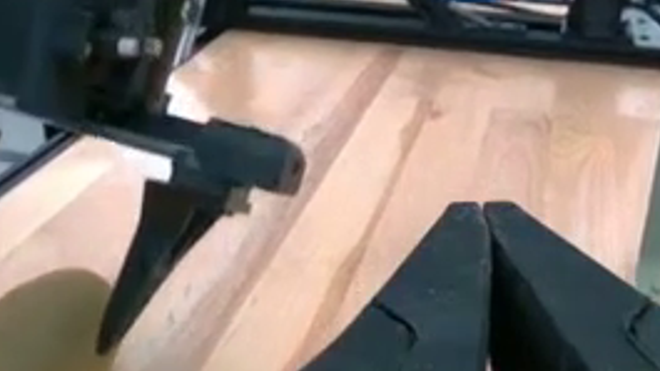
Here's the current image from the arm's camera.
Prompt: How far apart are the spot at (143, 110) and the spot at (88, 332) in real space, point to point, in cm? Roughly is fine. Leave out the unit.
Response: 10

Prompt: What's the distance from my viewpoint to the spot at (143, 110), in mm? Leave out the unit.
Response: 317

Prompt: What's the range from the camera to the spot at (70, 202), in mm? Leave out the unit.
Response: 509

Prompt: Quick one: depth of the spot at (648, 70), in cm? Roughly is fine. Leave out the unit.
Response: 70

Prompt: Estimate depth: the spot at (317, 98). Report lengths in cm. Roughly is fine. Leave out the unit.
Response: 65

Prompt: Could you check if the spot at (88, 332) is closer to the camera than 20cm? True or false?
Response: false

